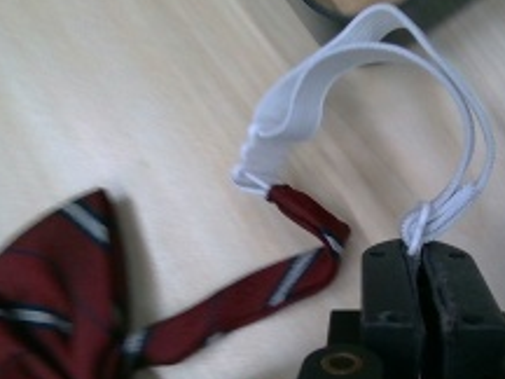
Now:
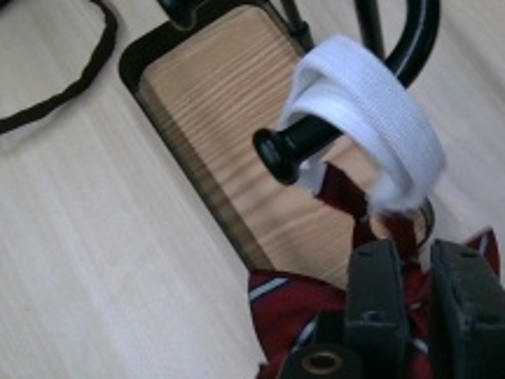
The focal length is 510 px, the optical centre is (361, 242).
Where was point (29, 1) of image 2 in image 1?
out of view
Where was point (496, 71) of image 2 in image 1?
out of view
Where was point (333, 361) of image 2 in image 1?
on the gripper
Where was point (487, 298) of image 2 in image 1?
on the gripper
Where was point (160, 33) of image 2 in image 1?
out of view
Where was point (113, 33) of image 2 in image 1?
out of view
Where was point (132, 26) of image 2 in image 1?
out of view
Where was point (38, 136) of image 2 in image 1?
out of view
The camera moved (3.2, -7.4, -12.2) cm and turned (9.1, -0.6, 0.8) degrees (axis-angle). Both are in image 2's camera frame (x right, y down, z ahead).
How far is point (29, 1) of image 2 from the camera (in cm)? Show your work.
Match in image 1: out of view, so can't triangulate
Estimated depth: about 34.6 cm
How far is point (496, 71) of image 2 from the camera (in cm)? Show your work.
Match in image 1: out of view, so can't triangulate
Estimated depth: about 31.6 cm
